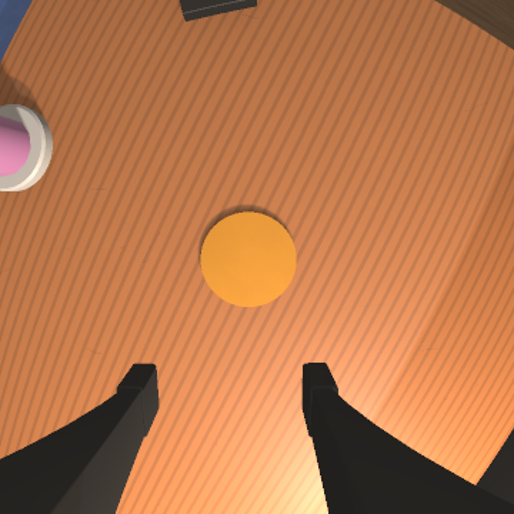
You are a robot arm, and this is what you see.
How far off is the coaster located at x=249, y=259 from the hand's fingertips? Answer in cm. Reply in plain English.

Close to 29.7 centimeters.

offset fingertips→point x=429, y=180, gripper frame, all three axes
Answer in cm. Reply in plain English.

Estimate: 18.3 centimeters to the right, 8.3 centimeters up and 29.7 centimeters forward.

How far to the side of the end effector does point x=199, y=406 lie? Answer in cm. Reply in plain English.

Best guess: 4.7 centimeters to the left.

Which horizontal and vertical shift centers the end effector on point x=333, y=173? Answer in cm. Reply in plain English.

Slide 8.5 centimeters to the right and 8.7 centimeters up.

